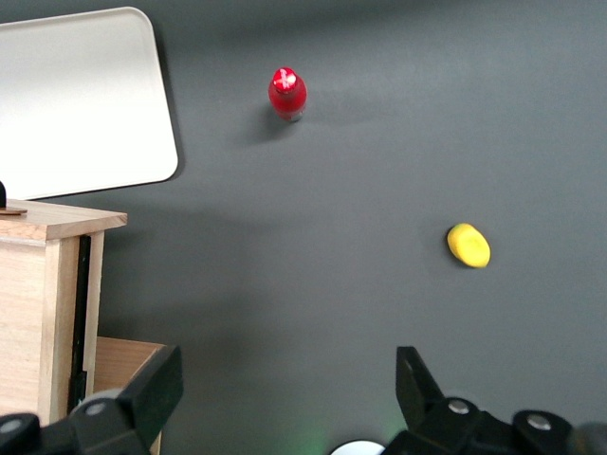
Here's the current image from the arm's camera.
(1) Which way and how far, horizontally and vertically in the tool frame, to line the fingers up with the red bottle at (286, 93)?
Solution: Left: 1.7 cm, then up: 17.7 cm.
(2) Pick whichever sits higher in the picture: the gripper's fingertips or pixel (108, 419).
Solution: The gripper's fingertips.
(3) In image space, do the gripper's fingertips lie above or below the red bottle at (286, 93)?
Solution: Below.
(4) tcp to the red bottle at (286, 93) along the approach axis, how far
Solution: 30.9 cm.
